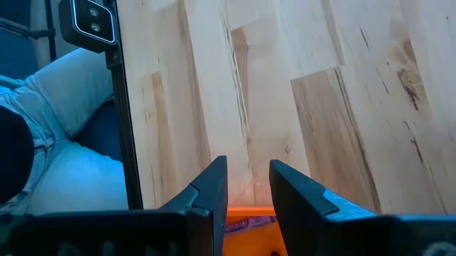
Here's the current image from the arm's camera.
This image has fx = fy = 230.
The along-axis distance from the fingertips to the orange basket near (x=258, y=241) works out to 2.3 inches.
For the TCP to aim directly at the orange basket near (x=258, y=241), the required in-plane correction is 0.5 inches right and 4.2 inches down.
